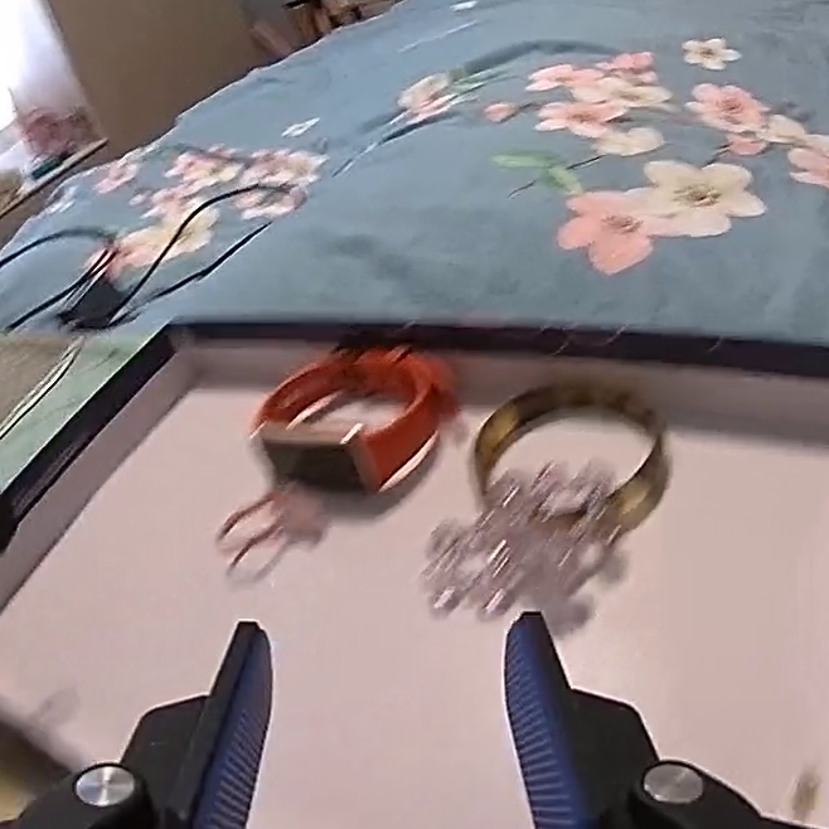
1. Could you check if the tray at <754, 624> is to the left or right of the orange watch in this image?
right
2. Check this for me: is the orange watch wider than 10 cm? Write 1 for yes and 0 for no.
0
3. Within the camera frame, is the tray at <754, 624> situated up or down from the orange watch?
down
